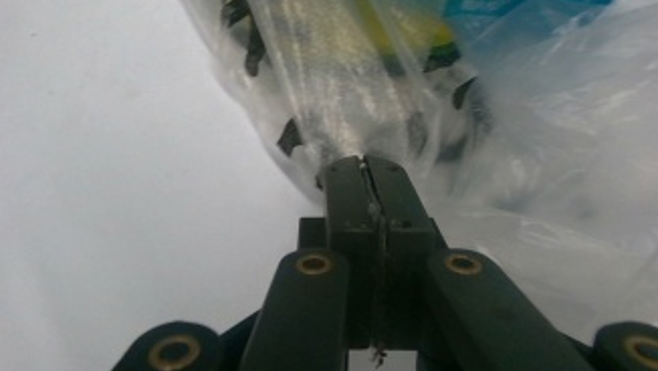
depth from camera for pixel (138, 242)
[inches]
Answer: 4.8 in
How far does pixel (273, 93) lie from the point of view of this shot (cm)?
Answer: 11.9 cm
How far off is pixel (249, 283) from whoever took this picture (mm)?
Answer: 113 mm
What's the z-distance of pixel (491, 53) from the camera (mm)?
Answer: 105 mm
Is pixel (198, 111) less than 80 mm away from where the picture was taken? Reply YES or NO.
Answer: NO
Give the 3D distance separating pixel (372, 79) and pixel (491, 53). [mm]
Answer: 29 mm
